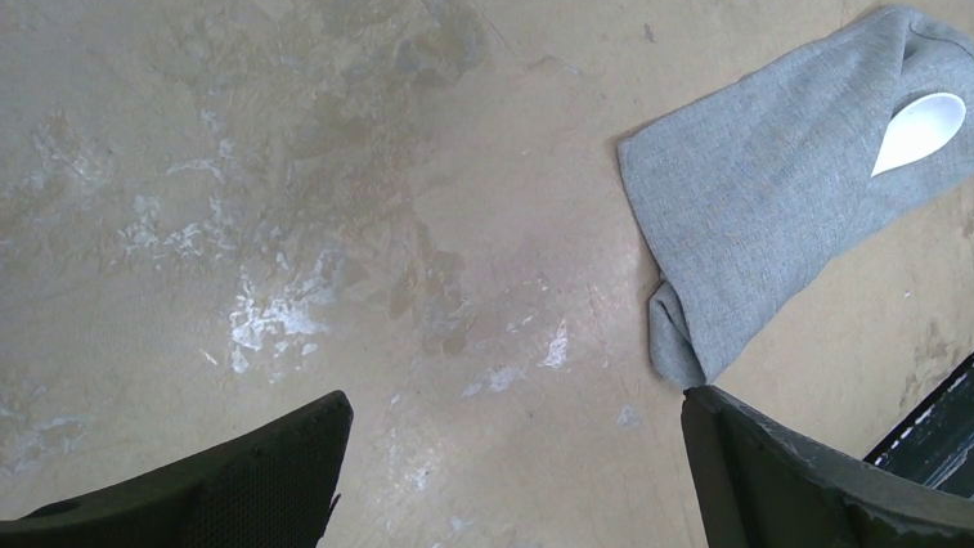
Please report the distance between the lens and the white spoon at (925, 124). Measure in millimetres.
354 millimetres
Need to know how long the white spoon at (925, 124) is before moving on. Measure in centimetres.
5.8 centimetres
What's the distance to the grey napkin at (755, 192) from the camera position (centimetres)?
33.8 centimetres
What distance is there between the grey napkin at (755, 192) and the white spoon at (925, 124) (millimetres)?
128 millimetres
